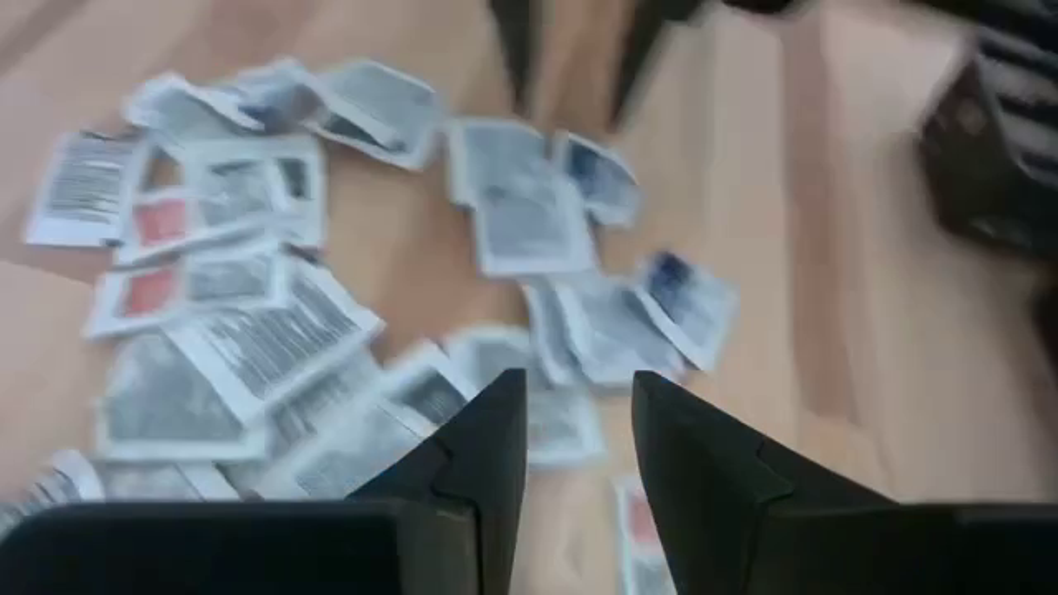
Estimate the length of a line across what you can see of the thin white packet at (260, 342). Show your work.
Real size ≈ 5.3 cm
Opposite edges: (208, 379), (341, 286)
Size in the image = √((341 - 208)² + (379 - 286)²) = 162 px
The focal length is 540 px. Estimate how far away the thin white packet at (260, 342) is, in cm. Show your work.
Distance from the camera = focal length · real size / size in the image = 540 · 5.3 / 162 = 17.7 cm
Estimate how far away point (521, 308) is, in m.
0.216
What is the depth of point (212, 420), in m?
0.164
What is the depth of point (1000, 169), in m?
0.258
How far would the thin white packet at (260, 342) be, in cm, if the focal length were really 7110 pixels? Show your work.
Distance from the camera = focal length · real size / size in the image = 7110 · 5.3 / 162 = 232.6 cm
